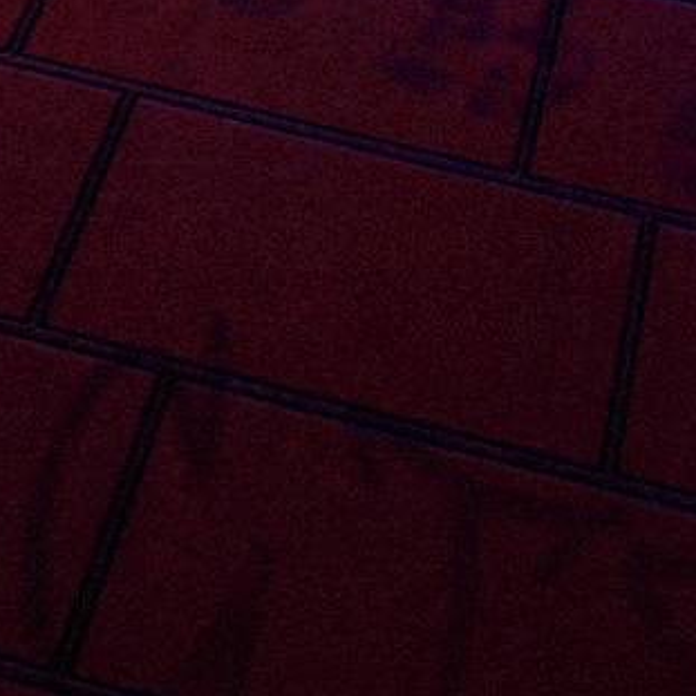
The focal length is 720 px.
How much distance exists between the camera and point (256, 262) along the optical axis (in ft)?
4.20

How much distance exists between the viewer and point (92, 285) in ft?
4.20

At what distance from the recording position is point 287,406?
1207 mm

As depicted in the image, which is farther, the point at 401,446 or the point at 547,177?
the point at 547,177

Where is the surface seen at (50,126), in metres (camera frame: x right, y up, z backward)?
(-0.55, 0.41, -1.37)

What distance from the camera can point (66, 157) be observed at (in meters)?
1.35

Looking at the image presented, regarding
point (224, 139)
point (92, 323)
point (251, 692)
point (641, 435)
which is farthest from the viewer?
point (224, 139)

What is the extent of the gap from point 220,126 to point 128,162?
18 centimetres

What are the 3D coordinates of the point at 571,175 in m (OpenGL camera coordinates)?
(0.42, 0.32, -1.30)

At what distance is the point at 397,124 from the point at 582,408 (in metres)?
0.63

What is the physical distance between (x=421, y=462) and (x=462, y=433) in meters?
0.08

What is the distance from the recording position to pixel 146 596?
3.72 feet

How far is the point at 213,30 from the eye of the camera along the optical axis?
1419mm

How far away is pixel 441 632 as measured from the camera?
110 centimetres

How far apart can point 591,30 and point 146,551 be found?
127cm

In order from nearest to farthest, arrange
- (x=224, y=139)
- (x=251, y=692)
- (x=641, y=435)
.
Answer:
(x=251, y=692), (x=641, y=435), (x=224, y=139)

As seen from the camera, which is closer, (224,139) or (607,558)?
(607,558)

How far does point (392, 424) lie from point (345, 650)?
35 centimetres

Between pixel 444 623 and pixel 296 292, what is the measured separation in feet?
1.96

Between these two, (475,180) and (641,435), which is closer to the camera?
(641,435)

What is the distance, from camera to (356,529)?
1.15 m

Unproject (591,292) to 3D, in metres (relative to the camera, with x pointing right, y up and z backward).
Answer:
(0.43, 0.10, -1.24)

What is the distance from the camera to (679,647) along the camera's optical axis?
1077 mm
